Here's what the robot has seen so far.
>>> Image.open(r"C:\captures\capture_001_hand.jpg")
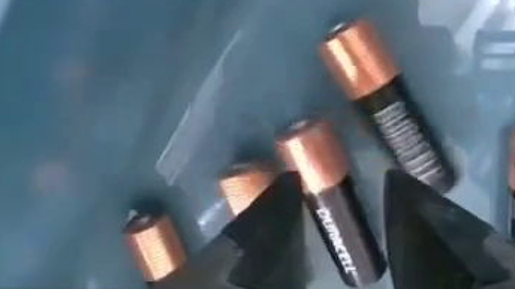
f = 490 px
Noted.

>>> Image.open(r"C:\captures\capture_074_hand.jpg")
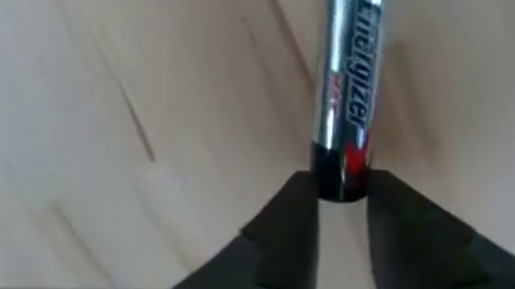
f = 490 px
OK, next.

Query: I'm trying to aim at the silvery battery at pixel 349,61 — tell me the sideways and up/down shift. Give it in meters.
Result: 0.001 right, 0.031 up
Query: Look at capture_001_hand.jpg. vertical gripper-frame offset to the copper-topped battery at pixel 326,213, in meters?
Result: 0.011 down
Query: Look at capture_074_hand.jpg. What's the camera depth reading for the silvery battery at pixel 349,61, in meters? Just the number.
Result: 0.099
